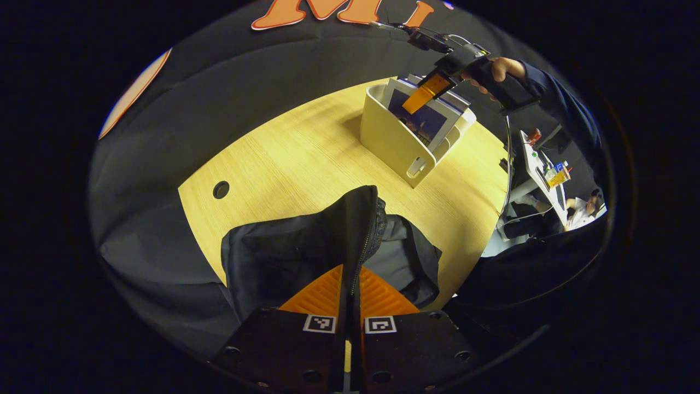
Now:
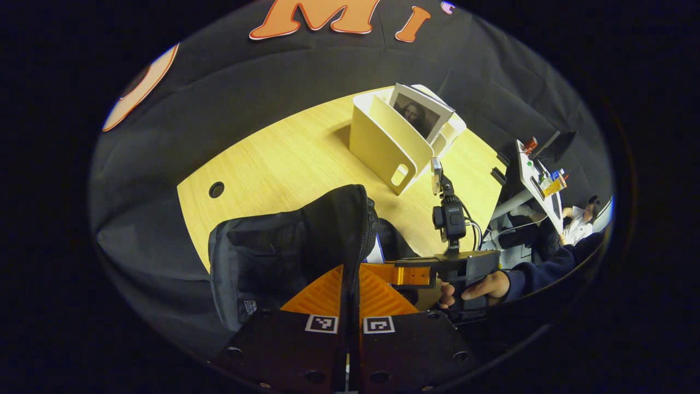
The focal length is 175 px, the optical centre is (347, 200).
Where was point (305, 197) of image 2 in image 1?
[318, 193]
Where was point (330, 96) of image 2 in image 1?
[335, 87]
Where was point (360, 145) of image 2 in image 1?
[373, 138]
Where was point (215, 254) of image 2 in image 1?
[229, 261]
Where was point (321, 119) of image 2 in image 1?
[328, 110]
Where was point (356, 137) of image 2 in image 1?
[368, 130]
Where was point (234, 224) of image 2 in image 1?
[248, 229]
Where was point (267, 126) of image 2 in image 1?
[271, 120]
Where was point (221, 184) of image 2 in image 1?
[225, 183]
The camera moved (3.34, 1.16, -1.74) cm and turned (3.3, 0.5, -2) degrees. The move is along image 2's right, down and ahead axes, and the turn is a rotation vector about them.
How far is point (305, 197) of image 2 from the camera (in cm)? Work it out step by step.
Match in image 1: (318, 193)
Lens distortion: small
Corrected for the turn = (318, 193) rotated by (-3.3, -0.5, 2) degrees = (317, 202)
Disparity in x = 317 - 305 = 12 px
Pixels from centre = 317 - 347 = -30 px
Depth = (focal length * move right - pixels from centre * move ahead) / disparity = (175 * 3.34 - (-30) * (-1.74)) / 12 = (584.5 - 52.2) / 12 = 532.3 / 12 = 44.4 cm
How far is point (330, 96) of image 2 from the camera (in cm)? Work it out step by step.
Match in image 1: (335, 87)
Lens distortion: too large to triangulate
Depth by eye ~ 59.8 cm
